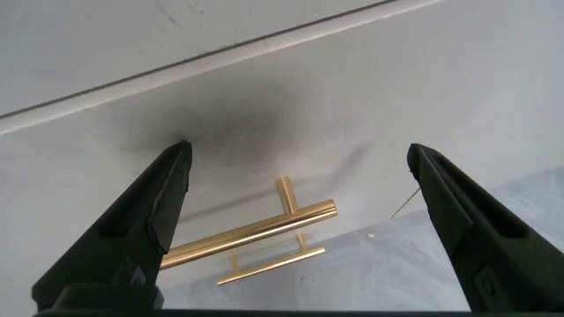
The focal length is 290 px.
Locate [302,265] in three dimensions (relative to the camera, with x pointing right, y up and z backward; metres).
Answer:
(0.046, -0.217, -0.579)

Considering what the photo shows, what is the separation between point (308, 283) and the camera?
1.850ft

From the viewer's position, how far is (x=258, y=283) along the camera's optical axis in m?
0.577

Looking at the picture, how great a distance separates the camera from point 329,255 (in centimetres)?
58.0

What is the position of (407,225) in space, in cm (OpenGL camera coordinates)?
(25.3, -13.5, -56.9)

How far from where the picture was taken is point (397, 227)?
570mm

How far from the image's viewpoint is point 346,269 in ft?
1.856

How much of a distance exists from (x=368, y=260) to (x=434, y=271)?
0.121m

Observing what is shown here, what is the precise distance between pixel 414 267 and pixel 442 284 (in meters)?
0.054

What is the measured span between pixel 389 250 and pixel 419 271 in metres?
0.065

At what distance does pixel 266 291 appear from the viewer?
22.42 inches

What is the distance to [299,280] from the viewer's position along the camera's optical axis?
1.866 ft

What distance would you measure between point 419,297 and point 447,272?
7.2 centimetres

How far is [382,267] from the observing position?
1.828ft

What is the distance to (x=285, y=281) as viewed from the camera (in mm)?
572

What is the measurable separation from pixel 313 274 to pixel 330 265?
0.037 metres

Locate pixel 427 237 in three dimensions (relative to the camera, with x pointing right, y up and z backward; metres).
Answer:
(0.293, -0.158, -0.568)

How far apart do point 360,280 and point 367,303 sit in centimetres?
4.0
